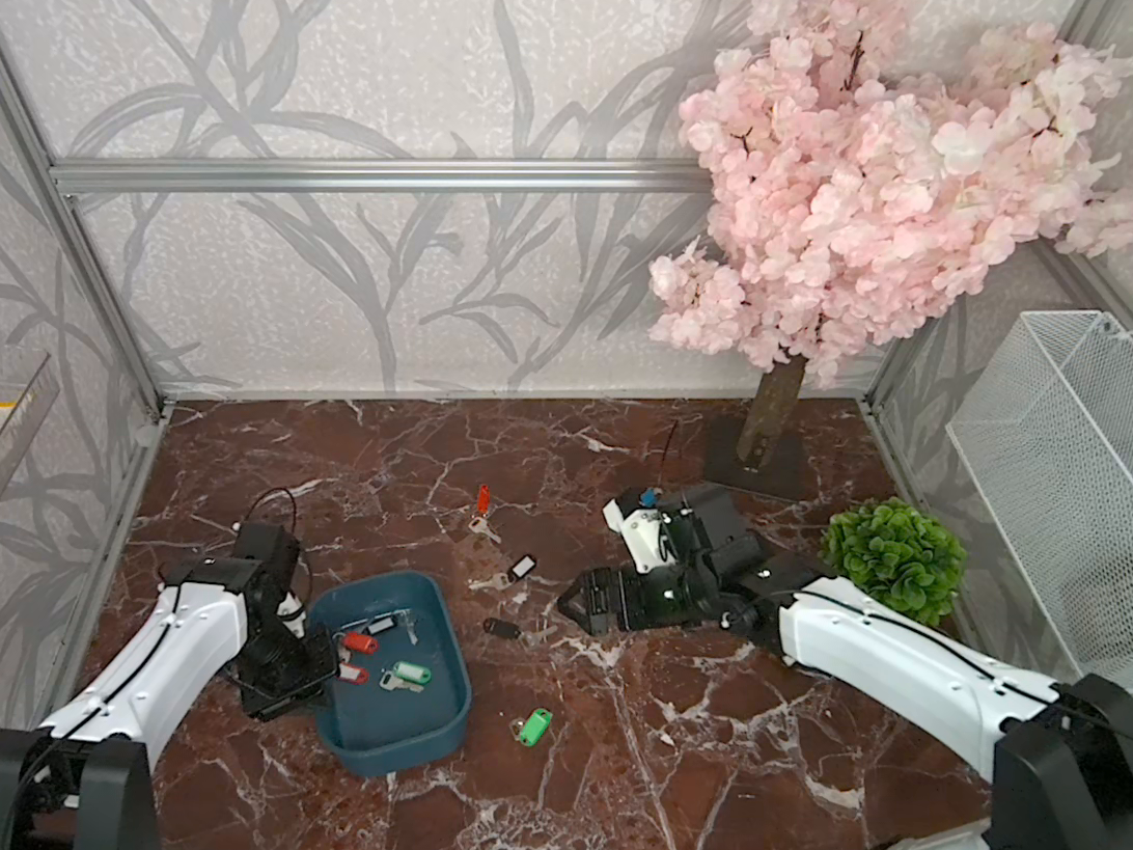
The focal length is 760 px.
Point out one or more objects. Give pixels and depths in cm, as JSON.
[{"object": "green key tag with key", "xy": [531, 732], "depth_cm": 88.8}, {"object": "green artificial plant ball", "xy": [895, 550], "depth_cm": 87.7}, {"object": "pink blossom artificial tree", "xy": [862, 166], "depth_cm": 62.9}]
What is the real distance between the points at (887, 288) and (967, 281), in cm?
7.0
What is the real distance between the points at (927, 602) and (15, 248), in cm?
115.6
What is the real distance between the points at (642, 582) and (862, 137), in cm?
43.7
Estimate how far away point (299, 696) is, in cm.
75.7
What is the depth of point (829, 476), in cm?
113.5
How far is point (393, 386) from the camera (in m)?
1.26
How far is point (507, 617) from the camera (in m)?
0.98
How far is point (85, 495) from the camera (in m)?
1.09
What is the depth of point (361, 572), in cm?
102.1
